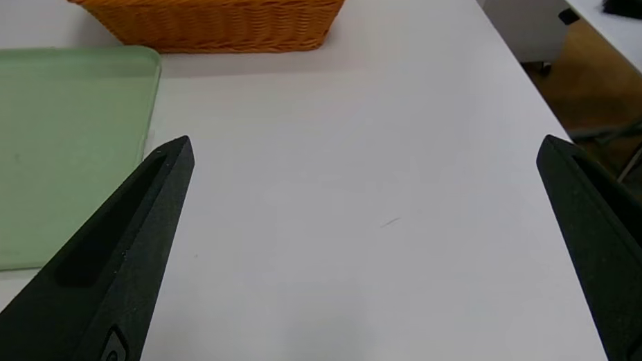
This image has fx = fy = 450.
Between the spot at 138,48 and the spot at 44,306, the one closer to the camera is the spot at 44,306.
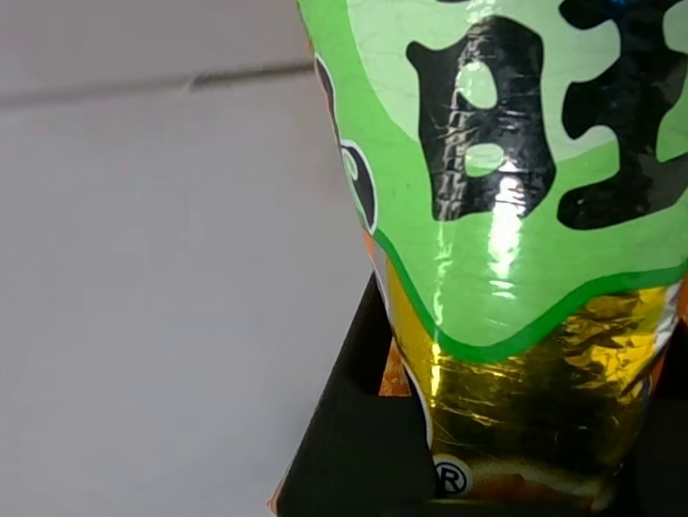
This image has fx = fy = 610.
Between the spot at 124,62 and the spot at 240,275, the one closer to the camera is the spot at 124,62.
